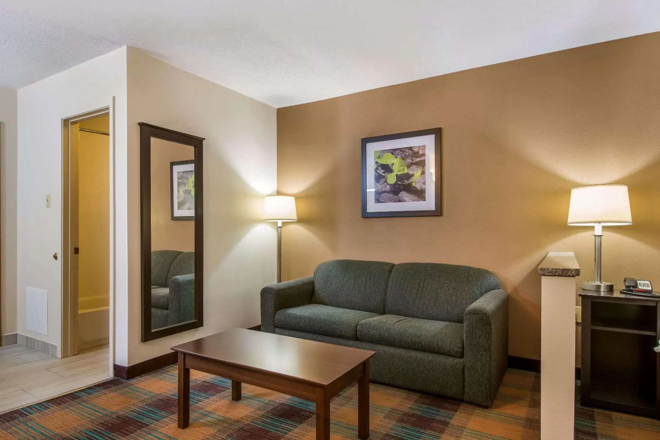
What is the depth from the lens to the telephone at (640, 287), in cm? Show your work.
Opposite edges: (620, 290), (659, 296)
True span across the view ≈ 25.2 cm
Span in pixels = √((659 - 620)² + (296 - 290)²) = 39 px
Focal length ≈ 390 px
Distance from the camera = focal length · true span / span in pixels = 390 · 25.2 / 39 = 252.0 cm
